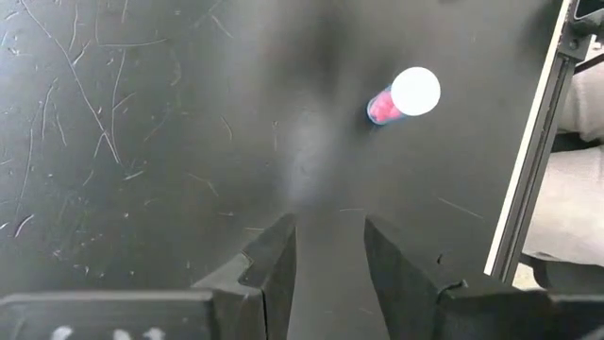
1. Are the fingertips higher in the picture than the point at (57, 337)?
Yes.
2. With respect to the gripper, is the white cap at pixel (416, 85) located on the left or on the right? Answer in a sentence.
Compared with the jaws, the white cap at pixel (416, 85) is off to the right.
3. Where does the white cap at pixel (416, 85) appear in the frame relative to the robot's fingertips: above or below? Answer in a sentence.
The white cap at pixel (416, 85) appears above the robot's fingertips in the frame.
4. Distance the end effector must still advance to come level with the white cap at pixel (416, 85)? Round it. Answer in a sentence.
The fingertips would come level with the white cap at pixel (416, 85) after a forward move of 8 cm.
